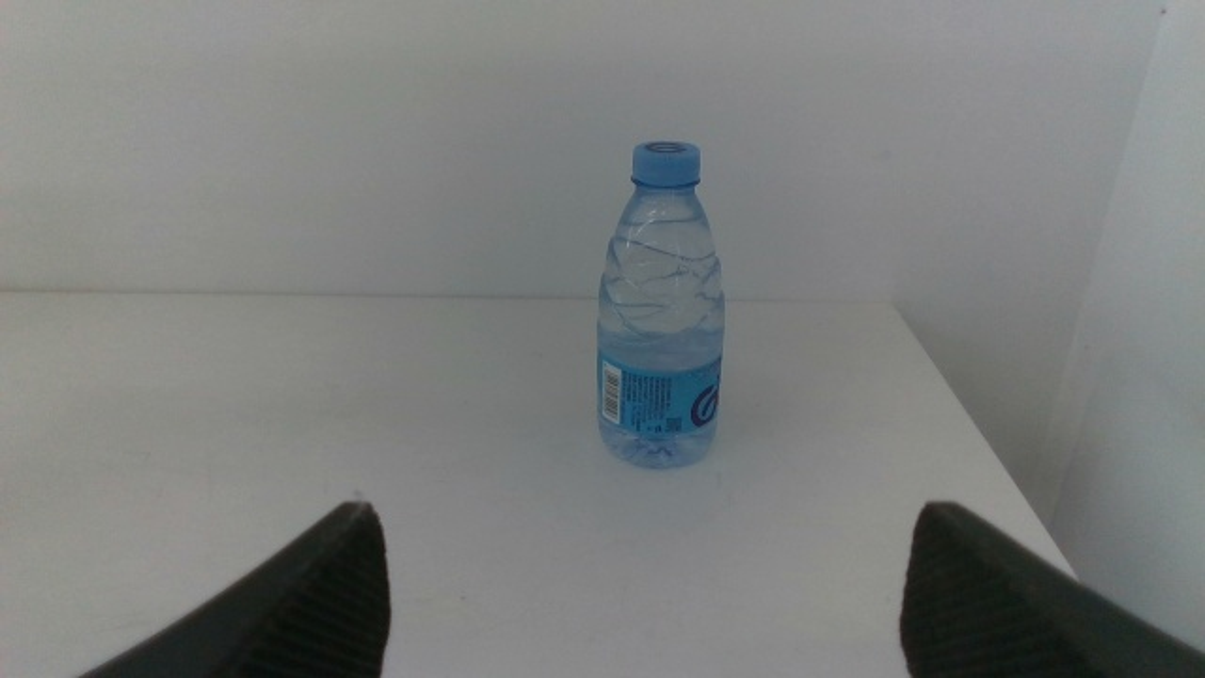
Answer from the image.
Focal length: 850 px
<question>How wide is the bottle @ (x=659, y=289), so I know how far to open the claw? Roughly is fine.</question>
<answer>Around 62 mm.</answer>
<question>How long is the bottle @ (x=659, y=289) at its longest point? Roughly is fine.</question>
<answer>Around 166 mm.</answer>
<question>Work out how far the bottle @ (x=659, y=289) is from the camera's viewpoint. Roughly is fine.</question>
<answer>Around 407 mm.</answer>
